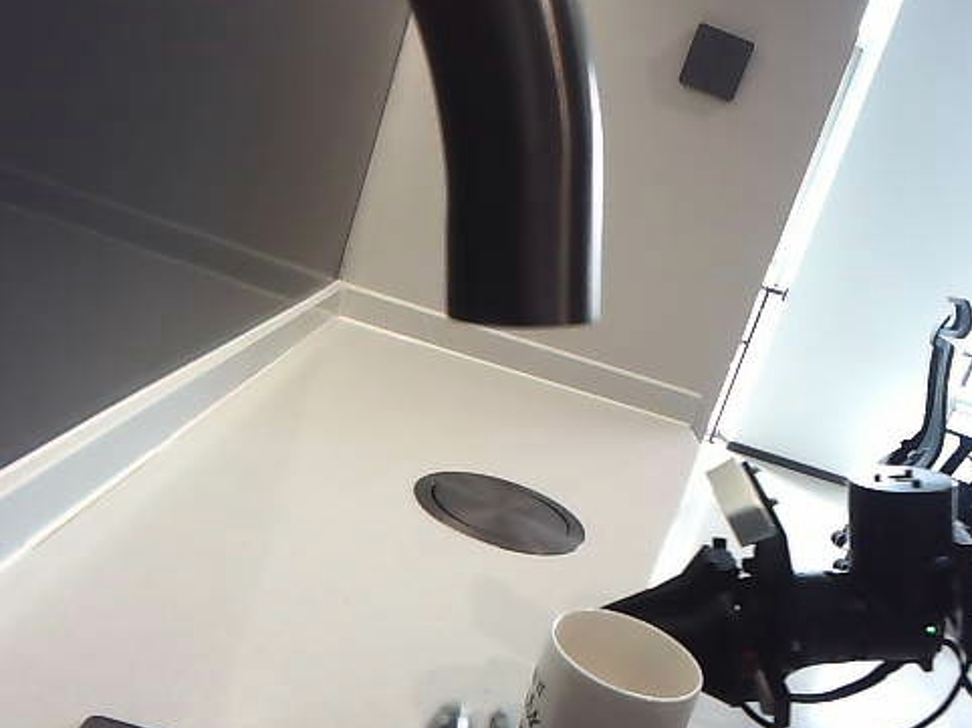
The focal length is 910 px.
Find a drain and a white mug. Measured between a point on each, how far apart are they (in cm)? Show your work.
Drain: pixel (497, 511), depth ≈ 86.1 cm
White mug: pixel (614, 692), depth ≈ 45.3 cm
Difference in the image plane ≈ 9.4 cm
Depth difference = 86.1 - 45.3 = 40.8 cm
Distance = √(difference in the image plane² + depth difference²) = √(9.4² + 40.8²) = 41.9 cm
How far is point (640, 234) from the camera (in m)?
1.365
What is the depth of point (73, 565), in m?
0.569
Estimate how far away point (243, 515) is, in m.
0.700
